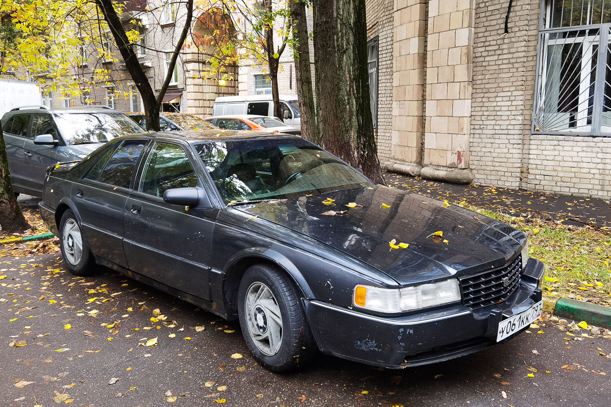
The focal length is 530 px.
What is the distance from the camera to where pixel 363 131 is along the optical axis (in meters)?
7.28

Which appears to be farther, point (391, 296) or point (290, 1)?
point (290, 1)

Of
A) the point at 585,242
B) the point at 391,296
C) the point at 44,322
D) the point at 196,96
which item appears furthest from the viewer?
the point at 196,96

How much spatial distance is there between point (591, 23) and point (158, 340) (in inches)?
356

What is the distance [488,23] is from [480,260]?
27.5ft

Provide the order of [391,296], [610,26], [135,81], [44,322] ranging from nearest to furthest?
1. [391,296]
2. [44,322]
3. [610,26]
4. [135,81]

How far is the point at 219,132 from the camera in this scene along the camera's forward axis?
4.92 m

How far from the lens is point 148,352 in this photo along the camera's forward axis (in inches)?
153

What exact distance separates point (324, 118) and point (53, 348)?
4.58 metres

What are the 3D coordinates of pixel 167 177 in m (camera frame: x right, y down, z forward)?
(-1.15, -0.22, 4.44)

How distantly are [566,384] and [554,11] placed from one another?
8289 mm

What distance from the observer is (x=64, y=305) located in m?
4.88

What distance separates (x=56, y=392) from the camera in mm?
3357

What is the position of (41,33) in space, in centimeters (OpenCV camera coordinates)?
(-828, -533, 1674)

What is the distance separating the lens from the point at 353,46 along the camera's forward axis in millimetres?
7050

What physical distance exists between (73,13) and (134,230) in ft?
37.6

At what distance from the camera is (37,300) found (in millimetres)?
5065

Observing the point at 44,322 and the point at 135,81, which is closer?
the point at 44,322

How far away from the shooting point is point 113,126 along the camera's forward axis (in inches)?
382

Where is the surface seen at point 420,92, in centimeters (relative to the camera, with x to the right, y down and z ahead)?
(252, -245, 1161)

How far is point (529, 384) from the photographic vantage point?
3.35 metres

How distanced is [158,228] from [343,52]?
3.92 m

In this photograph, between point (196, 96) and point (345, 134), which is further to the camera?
point (196, 96)
